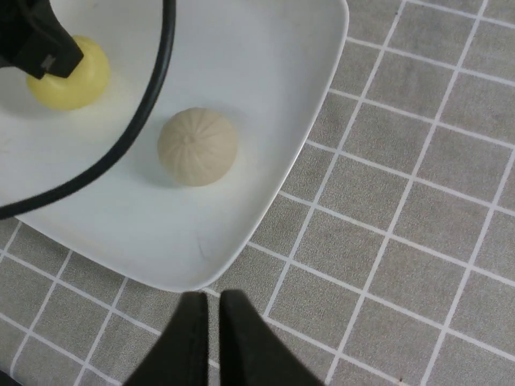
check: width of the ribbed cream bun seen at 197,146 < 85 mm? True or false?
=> True.
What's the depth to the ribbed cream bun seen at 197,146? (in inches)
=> Depth: 11.9 in.
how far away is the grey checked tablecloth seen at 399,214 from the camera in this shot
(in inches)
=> Looks like 12.0 in.
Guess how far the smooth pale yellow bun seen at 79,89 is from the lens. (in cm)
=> Looks like 34.0 cm.
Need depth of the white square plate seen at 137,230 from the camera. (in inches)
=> Its depth is about 13.4 in.
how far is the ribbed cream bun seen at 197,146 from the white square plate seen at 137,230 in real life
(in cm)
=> The distance is about 7.8 cm.
